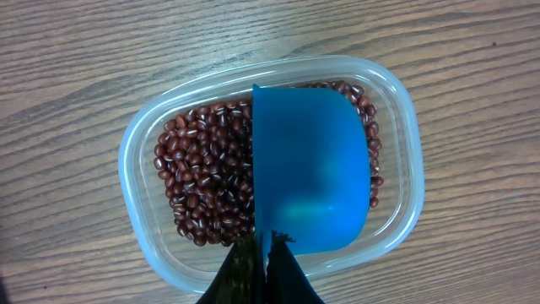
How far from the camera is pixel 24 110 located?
197 mm

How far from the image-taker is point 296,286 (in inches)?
2.38

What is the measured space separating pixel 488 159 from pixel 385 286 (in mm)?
141

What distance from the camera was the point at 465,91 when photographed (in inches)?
8.66

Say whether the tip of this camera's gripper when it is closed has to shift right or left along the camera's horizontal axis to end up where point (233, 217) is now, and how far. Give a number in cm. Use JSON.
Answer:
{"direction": "left", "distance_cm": 2.0}

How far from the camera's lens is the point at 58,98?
7.77 inches

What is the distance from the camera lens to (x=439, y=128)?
0.732 feet

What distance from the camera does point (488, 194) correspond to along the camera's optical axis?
0.24m

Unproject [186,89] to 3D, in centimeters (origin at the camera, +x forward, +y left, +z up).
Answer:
(13.6, 4.1, 3.0)

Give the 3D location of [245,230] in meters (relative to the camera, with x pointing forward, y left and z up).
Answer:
(0.167, 0.013, -0.048)

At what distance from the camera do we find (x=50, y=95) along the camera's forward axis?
19.7cm

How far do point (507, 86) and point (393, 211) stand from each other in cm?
13.8

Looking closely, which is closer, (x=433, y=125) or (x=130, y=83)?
(x=130, y=83)

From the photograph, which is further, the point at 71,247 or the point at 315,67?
the point at 71,247

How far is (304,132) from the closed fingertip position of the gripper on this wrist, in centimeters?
4.9

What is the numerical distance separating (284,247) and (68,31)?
214mm

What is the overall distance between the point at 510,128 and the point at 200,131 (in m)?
0.25

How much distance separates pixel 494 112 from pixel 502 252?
0.417 feet

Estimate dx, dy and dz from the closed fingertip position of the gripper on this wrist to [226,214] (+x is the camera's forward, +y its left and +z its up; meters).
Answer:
(0.069, 0.024, -0.004)

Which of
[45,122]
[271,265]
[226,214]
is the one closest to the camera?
[271,265]

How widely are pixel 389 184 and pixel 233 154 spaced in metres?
0.14

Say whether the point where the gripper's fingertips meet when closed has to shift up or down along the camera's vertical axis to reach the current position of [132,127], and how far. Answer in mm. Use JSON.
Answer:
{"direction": "up", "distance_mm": 46}

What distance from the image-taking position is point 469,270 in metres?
0.25

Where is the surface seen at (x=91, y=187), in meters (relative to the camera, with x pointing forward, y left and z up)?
(0.209, 0.136, -0.029)

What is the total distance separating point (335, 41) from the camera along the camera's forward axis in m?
0.21

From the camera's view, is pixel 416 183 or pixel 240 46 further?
pixel 240 46

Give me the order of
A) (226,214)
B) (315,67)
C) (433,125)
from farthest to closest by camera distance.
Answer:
1. (433,125)
2. (226,214)
3. (315,67)
